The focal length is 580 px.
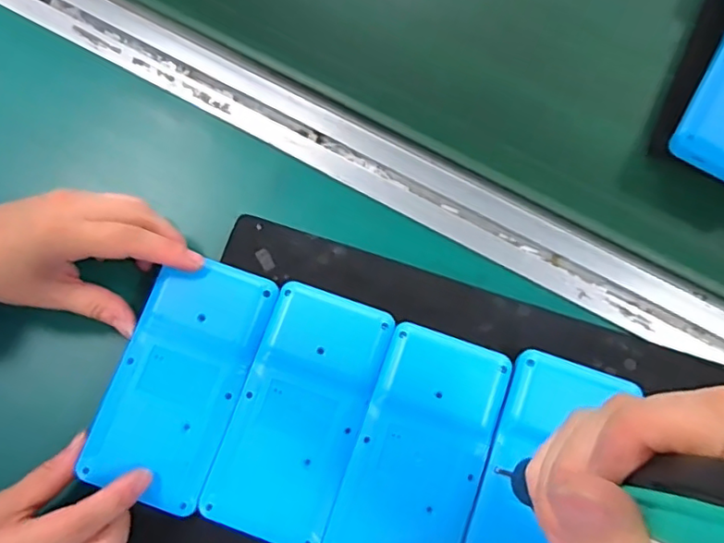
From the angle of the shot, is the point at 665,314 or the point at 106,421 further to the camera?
the point at 665,314

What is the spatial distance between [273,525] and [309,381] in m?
0.079

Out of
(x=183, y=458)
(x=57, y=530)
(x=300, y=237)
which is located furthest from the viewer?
(x=300, y=237)

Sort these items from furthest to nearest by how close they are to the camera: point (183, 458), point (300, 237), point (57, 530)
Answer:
1. point (300, 237)
2. point (183, 458)
3. point (57, 530)

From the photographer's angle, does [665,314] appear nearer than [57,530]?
No

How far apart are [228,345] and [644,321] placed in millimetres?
252

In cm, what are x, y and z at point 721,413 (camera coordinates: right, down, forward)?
(8.6, 3.4, 13.9)

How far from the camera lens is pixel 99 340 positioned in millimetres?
368

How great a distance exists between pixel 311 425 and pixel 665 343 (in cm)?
21.7

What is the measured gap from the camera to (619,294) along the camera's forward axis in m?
0.375

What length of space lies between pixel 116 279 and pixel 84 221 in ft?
0.194

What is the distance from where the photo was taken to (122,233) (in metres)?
0.308

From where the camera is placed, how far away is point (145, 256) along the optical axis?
0.315 meters

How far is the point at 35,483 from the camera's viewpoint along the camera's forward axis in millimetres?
306

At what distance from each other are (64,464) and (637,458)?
0.957 ft

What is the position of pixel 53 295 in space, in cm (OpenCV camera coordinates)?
(-17.4, 1.4, 32.3)

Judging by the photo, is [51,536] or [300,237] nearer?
[51,536]

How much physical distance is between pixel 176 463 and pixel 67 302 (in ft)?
0.361

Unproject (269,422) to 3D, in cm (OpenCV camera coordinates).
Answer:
(-5.2, 8.4, 32.0)

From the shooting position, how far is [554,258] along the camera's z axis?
1.249 feet

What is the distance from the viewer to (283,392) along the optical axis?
0.324 metres

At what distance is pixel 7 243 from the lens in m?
0.302

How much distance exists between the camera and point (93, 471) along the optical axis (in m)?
0.312
